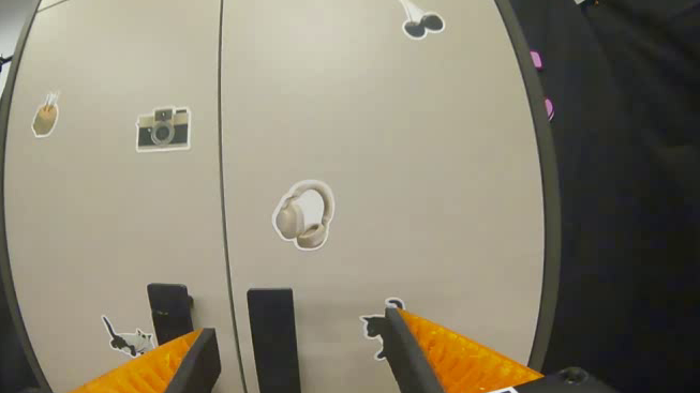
**Question:** Tell me the distance between the camera and pixel 473,135.
(1) 25.7 cm
(2) 14.1 cm
**Answer:** (1) 25.7 cm

**Question:** Please report the distance between the lens and pixel 240,389.
(1) 219.5 cm
(2) 23.9 cm
(3) 104.8 cm
(4) 50.0 cm
**Answer:** (2) 23.9 cm

**Question:** Give me the depth of pixel 40,40.
(1) 39.2 cm
(2) 20.5 cm
**Answer:** (2) 20.5 cm

**Question:** depth from camera for pixel 273,57
(1) 57.7 cm
(2) 15.8 cm
(3) 24.3 cm
(4) 37.5 cm
**Answer:** (3) 24.3 cm

**Question:** Depth to pixel 198,130, please.
(1) 24.2 cm
(2) 46.6 cm
**Answer:** (1) 24.2 cm

**Question:** How far is pixel 443,178 from where the picture was taken?
(1) 25.3 cm
(2) 53.8 cm
**Answer:** (1) 25.3 cm

**Question:** Measure pixel 198,130 to pixel 273,57, straight line.
(1) 5.8 cm
(2) 8.8 cm
**Answer:** (2) 8.8 cm

**Question:** What's the distance from my viewpoint to pixel 41,319?
(1) 13.7 cm
(2) 21.8 cm
(3) 5.4 cm
(4) 8.6 cm
**Answer:** (2) 21.8 cm

